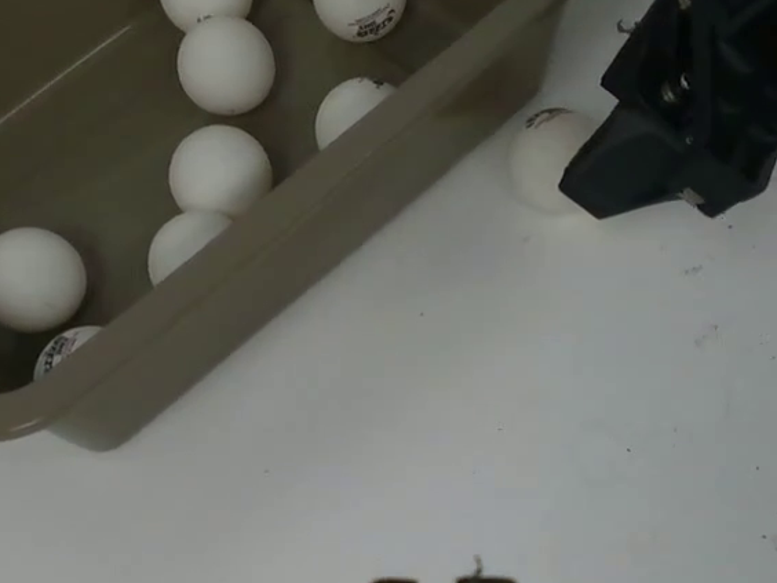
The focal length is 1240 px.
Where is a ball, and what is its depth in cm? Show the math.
Pixel: (542, 159)
Opposite edges: (535, 208), (559, 107)
Apparent span = √((559 - 535)² + (208 - 107)²) = 104 px
True span ≈ 3.8 cm
Depth = focal length · true span / apparent span = 1240 · 3.8 / 104 = 45.3 cm
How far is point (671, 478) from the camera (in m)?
0.432
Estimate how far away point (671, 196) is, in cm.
40.8
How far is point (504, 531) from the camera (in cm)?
42.9
